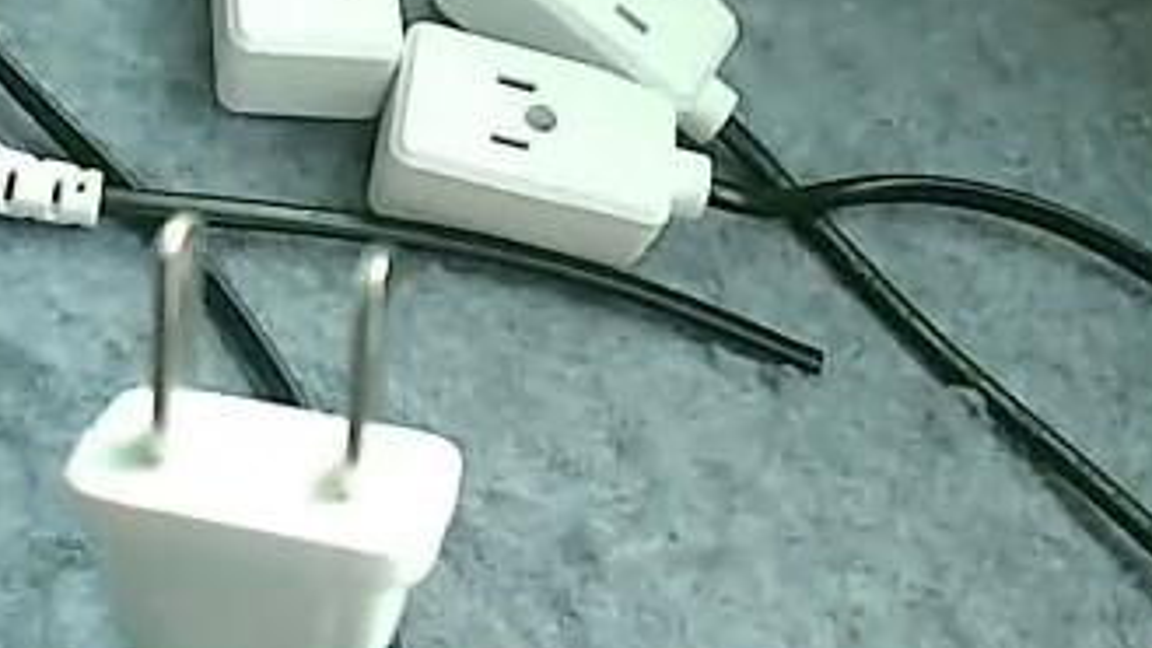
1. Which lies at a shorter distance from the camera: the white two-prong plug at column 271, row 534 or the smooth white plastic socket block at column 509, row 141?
the white two-prong plug
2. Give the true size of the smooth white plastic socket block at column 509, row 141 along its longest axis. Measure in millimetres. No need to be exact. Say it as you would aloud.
fifty-six millimetres
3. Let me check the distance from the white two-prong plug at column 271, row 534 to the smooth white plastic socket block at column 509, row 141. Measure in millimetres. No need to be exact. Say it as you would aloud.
one hundred seventy-four millimetres
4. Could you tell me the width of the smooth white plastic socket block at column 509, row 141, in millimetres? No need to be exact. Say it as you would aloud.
thirty-two millimetres
